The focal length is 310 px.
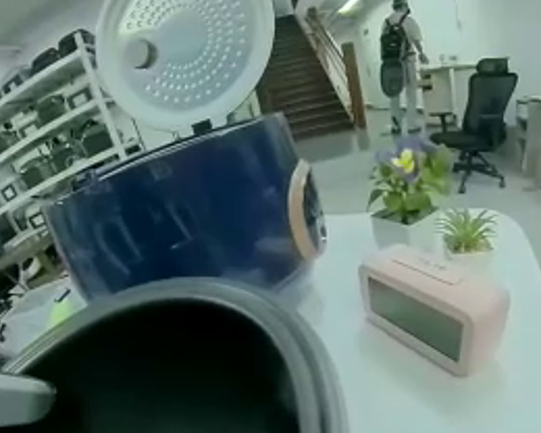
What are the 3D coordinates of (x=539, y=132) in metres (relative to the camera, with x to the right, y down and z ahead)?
(2.248, -0.895, 2.241)

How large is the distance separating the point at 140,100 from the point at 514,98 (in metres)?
3.511

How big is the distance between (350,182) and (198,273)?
3223 millimetres

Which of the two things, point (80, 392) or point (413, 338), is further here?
point (413, 338)

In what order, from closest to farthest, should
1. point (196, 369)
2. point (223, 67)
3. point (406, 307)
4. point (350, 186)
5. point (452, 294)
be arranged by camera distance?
point (196, 369) < point (452, 294) < point (406, 307) < point (223, 67) < point (350, 186)

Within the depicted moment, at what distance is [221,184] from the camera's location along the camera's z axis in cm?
25.9

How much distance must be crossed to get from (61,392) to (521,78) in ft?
13.015

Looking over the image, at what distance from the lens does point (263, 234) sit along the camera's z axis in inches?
10.84

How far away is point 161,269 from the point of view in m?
0.247

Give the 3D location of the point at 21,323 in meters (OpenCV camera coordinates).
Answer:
(-1.997, 0.696, 2.102)

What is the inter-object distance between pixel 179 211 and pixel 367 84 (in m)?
5.448

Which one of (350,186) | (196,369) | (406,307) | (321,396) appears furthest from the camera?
(350,186)

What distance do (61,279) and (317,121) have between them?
14.198 feet

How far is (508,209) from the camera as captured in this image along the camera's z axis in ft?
6.503

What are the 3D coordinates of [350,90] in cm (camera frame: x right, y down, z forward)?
(113.4, -191.3, 470.8)

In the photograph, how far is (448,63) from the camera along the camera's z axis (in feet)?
12.338

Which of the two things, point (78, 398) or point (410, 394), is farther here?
point (410, 394)

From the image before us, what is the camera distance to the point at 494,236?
0.396m

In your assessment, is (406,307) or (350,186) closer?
(406,307)

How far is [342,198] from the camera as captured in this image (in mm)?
2912

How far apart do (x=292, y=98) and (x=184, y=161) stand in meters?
5.610

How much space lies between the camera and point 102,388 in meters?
0.158

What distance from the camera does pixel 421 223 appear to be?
13.67 inches
